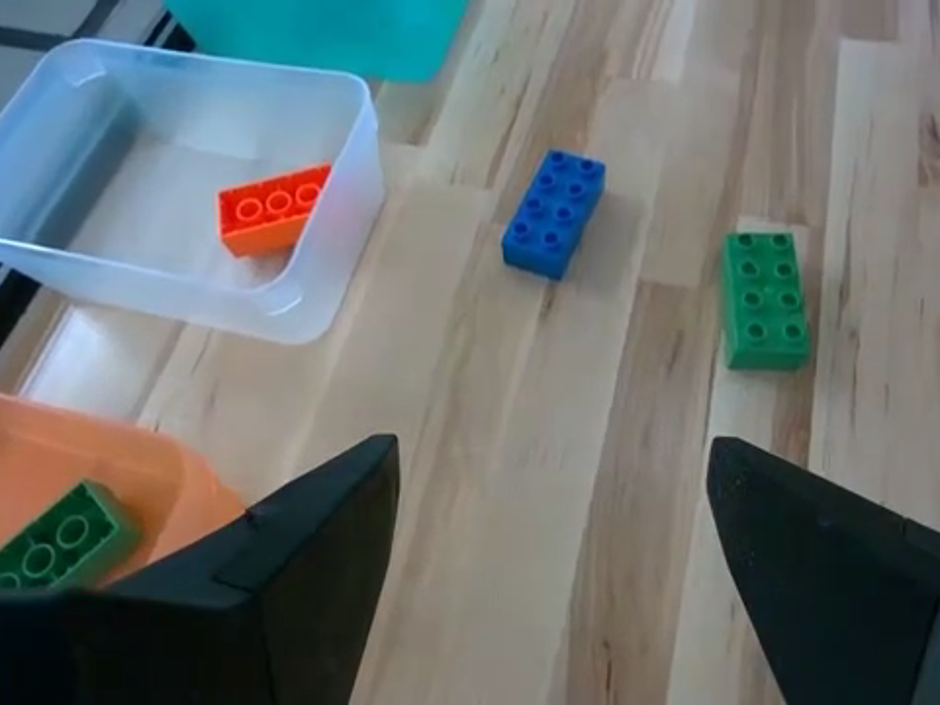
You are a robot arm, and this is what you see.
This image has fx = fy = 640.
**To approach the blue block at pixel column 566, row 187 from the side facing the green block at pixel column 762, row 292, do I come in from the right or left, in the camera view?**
Right.

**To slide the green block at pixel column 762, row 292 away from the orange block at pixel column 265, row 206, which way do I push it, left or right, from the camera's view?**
Right.

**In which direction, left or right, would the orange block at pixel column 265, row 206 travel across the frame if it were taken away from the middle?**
Left.

